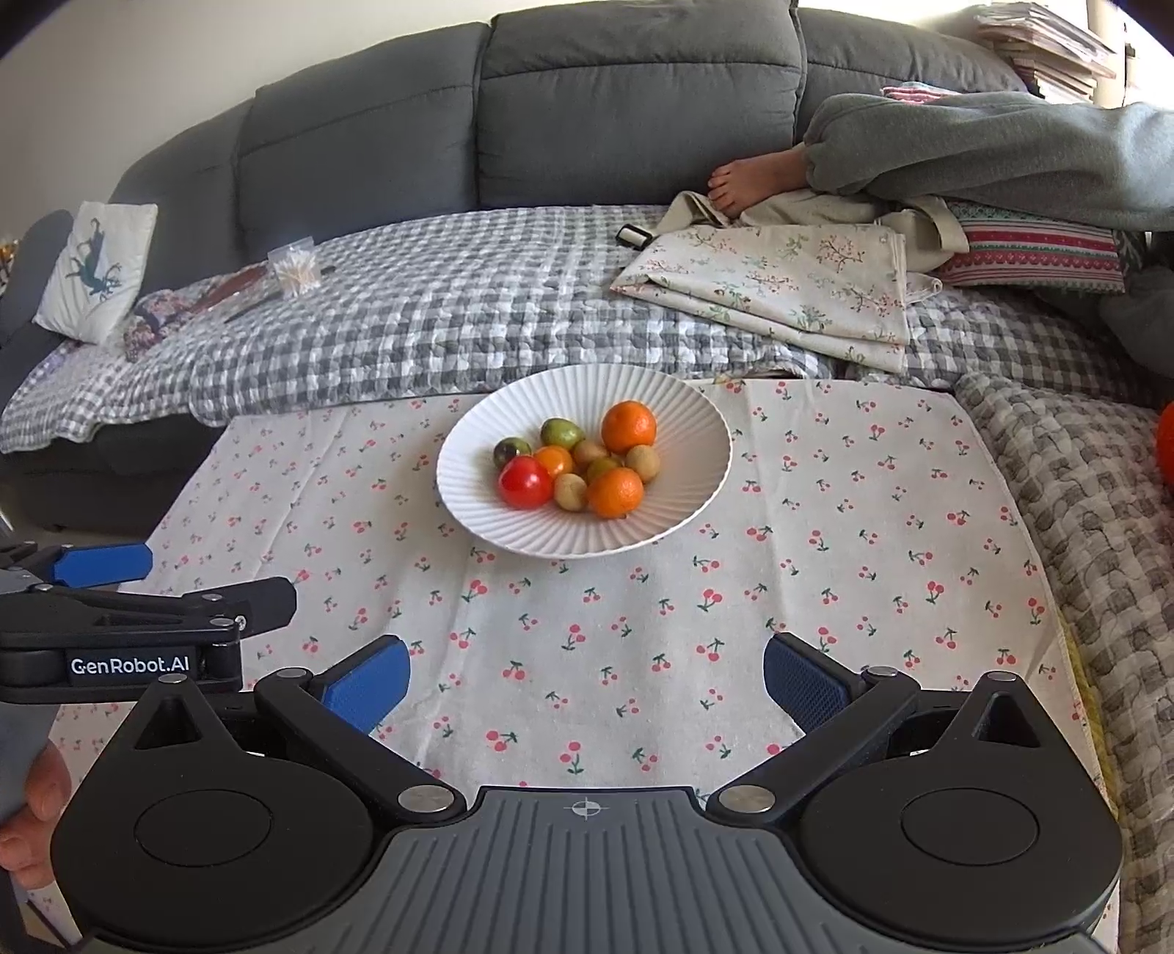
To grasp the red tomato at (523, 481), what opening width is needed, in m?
0.038 metres.

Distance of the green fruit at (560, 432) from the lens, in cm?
42.2 centimetres.

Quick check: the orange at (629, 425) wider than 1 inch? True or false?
True.

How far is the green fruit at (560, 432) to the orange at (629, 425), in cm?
5.7 centimetres.

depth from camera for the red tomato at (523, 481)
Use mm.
374 millimetres.

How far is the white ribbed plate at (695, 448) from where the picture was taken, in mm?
400 millimetres.

